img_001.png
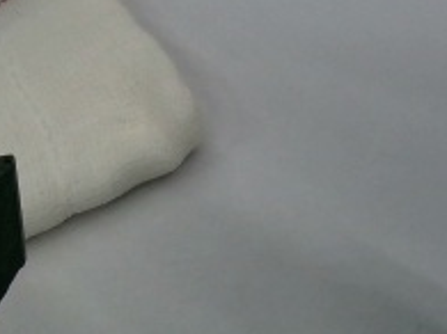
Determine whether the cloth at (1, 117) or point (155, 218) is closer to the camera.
point (155, 218)
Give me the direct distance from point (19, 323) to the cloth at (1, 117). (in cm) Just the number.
7.9
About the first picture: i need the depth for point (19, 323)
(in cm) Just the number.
13.6
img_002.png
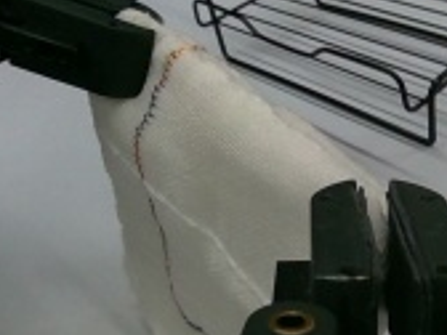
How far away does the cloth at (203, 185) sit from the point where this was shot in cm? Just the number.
17.2
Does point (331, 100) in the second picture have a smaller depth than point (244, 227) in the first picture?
No
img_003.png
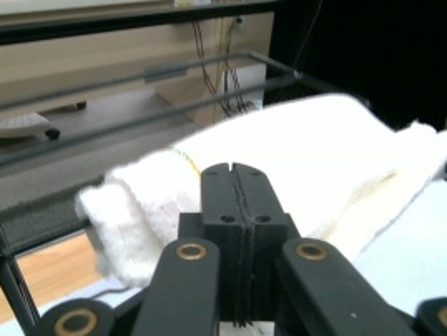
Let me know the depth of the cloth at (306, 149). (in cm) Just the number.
13.5
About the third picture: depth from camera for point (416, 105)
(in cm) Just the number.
134.6
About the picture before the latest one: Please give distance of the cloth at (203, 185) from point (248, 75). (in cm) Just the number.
27.9
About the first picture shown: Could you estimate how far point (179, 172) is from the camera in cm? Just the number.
15.5
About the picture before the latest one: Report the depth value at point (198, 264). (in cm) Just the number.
18.8
